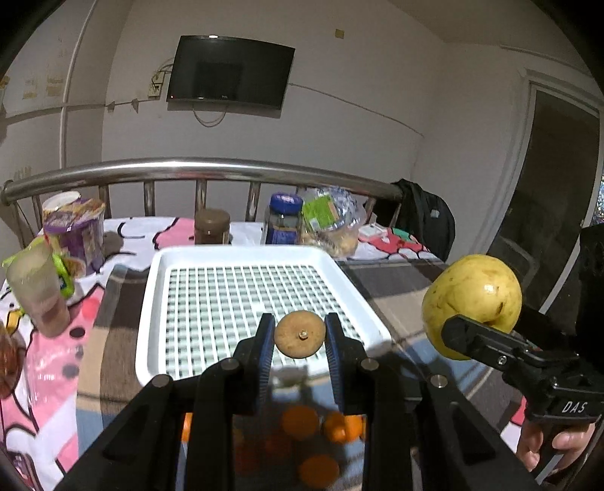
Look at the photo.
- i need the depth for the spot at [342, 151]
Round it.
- Maybe 167cm.
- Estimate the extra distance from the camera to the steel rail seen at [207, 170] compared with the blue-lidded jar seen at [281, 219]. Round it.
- Estimated 8cm.
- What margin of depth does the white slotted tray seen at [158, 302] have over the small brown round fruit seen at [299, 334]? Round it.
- Estimated 17cm.
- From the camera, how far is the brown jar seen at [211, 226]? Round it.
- Somewhere near 40cm.
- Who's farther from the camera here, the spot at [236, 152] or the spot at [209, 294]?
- The farther one is the spot at [236, 152].
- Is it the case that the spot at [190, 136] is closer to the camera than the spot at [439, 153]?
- yes
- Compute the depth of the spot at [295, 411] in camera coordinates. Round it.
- Looks like 19cm.
